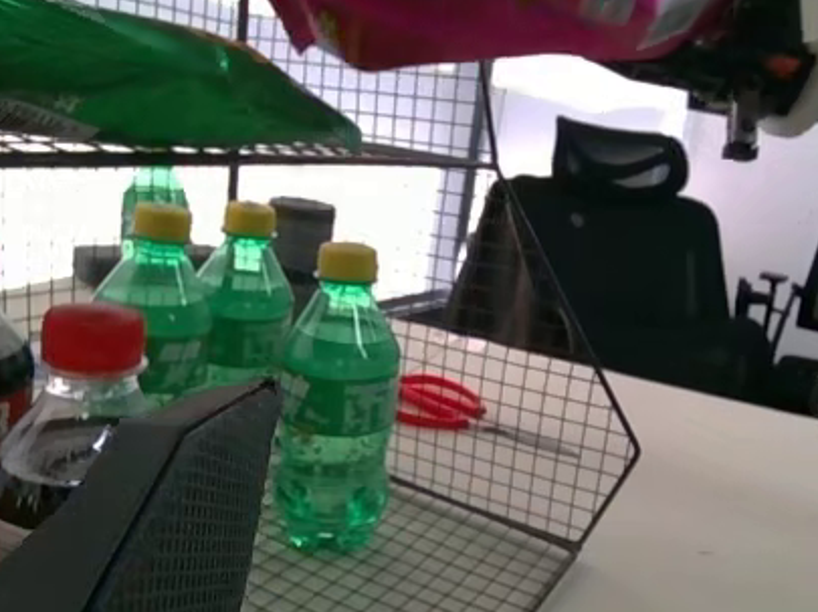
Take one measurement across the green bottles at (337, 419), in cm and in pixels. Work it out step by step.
Actual span ≈ 15.7 cm
Opposite edges: (331, 551), (346, 242)
Span in the image = √((346 − 331)² + (551 − 242)²) = 309 px
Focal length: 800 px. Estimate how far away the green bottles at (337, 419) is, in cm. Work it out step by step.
Distance = focal length × actual span / span in the image = 800 × 15.7 / 309 = 40.6 cm
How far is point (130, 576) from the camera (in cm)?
6.2
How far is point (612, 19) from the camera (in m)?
0.262
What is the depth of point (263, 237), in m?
0.448
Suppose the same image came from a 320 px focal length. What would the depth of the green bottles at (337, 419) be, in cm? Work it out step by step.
Distance = focal length × actual span / span in the image = 320 × 15.7 / 309 = 16.3 cm
